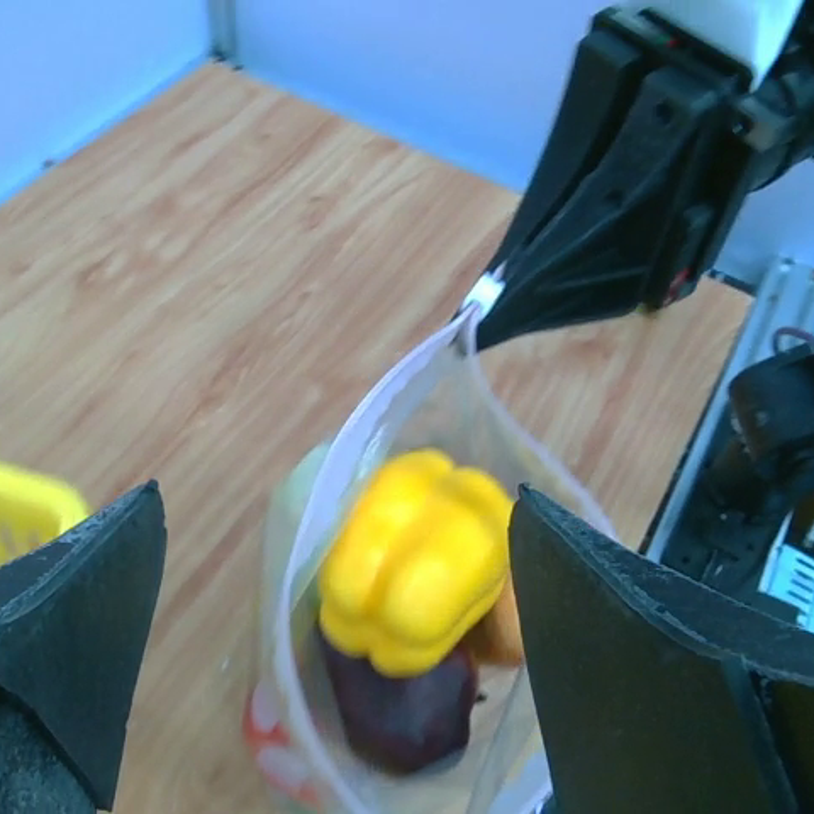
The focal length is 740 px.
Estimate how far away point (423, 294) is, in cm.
71.8
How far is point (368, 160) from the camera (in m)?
0.830
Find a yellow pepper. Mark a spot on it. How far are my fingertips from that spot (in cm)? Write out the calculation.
Where the fingertips would meet: at (336, 500), depth ≈ 14.9 cm
Yellow pepper: at (412, 575), depth ≈ 26.0 cm
Ahead = object depth − fingertip depth = 26.0 − 14.9 = 11.1 cm
Right of the fingertips ≈ 2.6 cm
Down from the fingertips ≈ 4.0 cm
Straight-line distance = √(ahead² + right² + down²) = √(11.1² + 2.6² + 4.0²) = 12.1 cm
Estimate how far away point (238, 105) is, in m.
0.877
